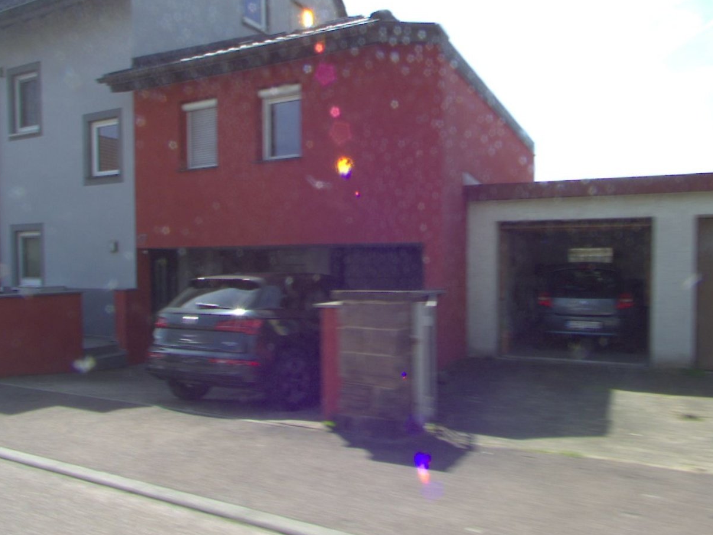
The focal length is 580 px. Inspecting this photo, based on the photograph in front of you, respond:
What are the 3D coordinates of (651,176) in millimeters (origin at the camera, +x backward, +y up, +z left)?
(-7908, 1207, -4082)

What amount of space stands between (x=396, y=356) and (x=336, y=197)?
4.36 meters

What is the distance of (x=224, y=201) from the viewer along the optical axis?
10.1 metres

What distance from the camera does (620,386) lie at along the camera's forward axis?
7312mm

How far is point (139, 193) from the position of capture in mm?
11146

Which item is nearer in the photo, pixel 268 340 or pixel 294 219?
pixel 268 340

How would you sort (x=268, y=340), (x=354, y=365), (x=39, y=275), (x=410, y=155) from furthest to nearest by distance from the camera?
1. (x=39, y=275)
2. (x=410, y=155)
3. (x=268, y=340)
4. (x=354, y=365)

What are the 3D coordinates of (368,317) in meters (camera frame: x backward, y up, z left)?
(-5.19, -0.43, -0.11)

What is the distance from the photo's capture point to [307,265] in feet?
37.6

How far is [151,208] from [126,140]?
4.71 ft

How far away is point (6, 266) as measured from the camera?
1321 centimetres

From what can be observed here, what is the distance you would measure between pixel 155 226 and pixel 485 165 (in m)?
6.18

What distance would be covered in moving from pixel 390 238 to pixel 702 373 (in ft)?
15.4

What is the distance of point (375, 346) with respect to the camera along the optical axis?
515cm

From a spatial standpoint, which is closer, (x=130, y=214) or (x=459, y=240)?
(x=459, y=240)

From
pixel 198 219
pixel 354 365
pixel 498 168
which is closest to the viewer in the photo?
pixel 354 365

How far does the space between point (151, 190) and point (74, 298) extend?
2.33 metres

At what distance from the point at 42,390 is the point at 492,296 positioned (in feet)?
21.4

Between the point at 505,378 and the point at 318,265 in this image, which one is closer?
the point at 505,378

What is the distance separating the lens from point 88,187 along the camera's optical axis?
1188 cm

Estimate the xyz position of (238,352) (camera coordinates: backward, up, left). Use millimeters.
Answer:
(-6443, -905, 1305)

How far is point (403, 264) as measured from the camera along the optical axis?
35.5 ft

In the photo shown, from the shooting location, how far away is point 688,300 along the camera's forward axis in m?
7.97
